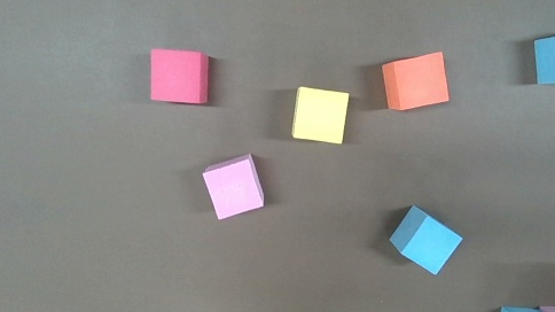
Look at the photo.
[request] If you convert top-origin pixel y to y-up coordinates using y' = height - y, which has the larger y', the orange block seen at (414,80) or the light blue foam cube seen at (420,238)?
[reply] the orange block
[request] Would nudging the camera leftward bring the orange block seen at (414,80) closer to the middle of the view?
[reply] no
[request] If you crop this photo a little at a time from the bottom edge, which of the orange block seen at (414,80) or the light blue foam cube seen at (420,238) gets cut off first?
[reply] the light blue foam cube
